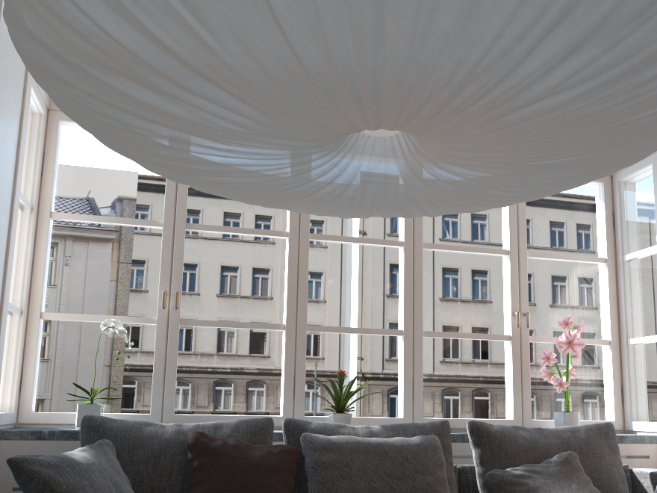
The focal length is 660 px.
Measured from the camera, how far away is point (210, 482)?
2.59m

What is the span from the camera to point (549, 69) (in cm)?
105

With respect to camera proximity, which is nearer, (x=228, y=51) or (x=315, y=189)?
(x=228, y=51)

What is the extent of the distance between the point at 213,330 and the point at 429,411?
20.3 m

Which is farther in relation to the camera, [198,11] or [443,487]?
[443,487]

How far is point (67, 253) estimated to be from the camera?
5874cm

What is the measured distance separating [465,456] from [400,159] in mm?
2681

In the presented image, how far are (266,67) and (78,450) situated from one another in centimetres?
200

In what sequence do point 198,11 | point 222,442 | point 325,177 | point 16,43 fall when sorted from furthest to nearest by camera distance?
point 222,442
point 325,177
point 16,43
point 198,11

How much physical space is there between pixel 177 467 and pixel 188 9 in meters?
2.17

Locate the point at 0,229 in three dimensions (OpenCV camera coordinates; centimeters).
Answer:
(-139, -7, 285)

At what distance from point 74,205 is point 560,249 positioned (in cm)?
4161

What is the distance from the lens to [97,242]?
2325 inches

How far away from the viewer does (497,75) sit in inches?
41.5

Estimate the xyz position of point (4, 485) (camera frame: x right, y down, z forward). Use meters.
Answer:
(-1.43, 1.06, 2.89)

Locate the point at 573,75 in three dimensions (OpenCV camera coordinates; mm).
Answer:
(391, -272, 1064)

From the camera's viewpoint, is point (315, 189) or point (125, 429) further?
point (125, 429)

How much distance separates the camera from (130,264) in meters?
58.8

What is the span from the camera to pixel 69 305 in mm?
57919

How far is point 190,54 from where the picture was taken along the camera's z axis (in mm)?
1063

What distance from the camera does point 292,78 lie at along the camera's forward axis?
108 cm

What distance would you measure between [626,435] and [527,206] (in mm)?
51813

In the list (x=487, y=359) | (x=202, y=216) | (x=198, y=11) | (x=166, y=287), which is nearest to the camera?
(x=198, y=11)
